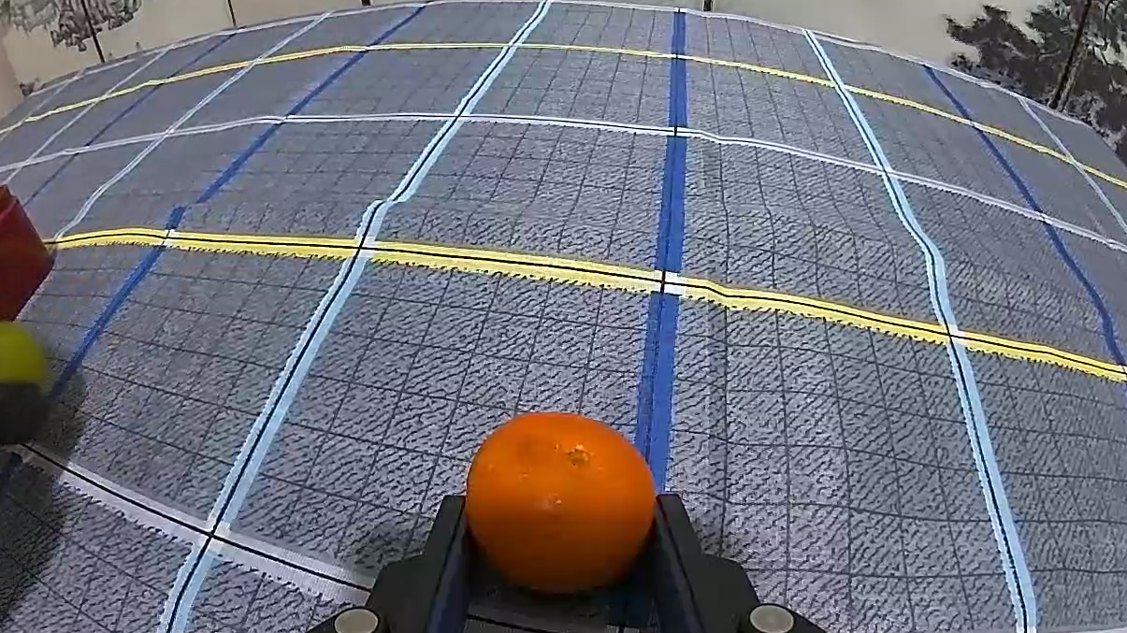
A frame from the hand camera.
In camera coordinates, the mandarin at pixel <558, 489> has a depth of 10.0 centimetres.
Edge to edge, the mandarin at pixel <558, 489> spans 3.5 centimetres.
